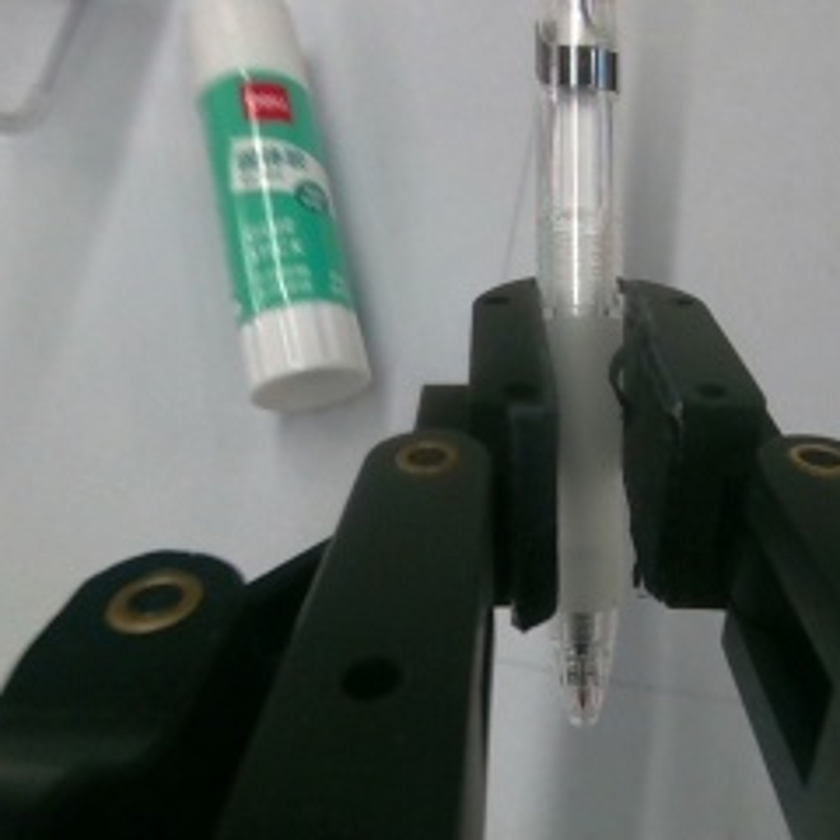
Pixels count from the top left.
Grasp planning: width of the green label? Reply in plain English.
Answer: Best guess: 2.3 cm.
Depth comparison between the pen and the glue stick: which is farther? Reply in plain English.
Answer: It's the glue stick.
What's the distance from my viewpoint to the green label? Reply in plain English.
Answer: The green label sits about 15.3 cm away.
